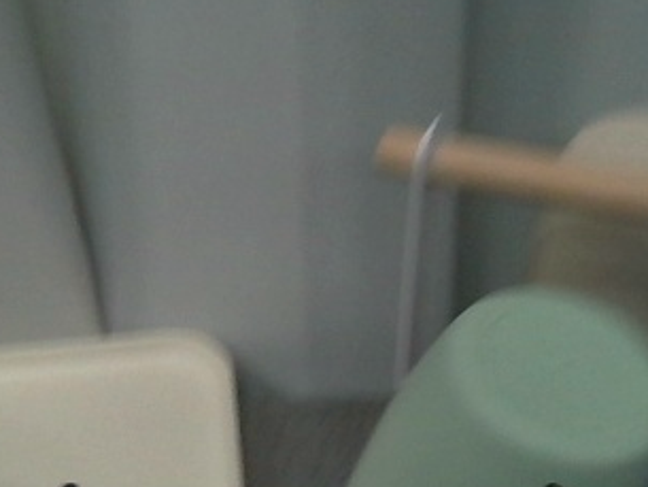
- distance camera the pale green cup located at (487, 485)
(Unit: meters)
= 0.189
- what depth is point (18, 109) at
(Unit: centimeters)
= 32.5
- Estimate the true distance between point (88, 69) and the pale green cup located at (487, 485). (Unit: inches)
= 8.8
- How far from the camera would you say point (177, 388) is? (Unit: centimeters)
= 40.4
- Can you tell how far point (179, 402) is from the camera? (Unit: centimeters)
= 39.7
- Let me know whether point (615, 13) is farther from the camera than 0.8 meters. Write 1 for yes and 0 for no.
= 0
